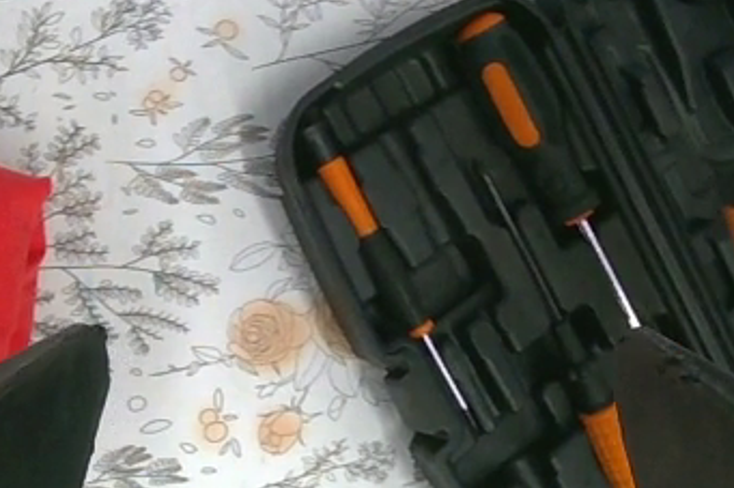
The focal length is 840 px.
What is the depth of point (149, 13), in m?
0.32
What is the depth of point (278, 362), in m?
0.33
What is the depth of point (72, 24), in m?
0.31
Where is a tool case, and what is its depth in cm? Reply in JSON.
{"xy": [670, 31], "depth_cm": 40.4}
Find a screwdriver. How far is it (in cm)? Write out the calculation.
Location: (384, 261)
Edges: (316, 125), (456, 406)
Span in pixels = √((456 − 316)² + (406 − 125)²) = 314 px
Actual span ≈ 12.4 cm
Distance = focal length × actual span / span in pixels = 840 × 12.4 / 314 = 33.2 cm
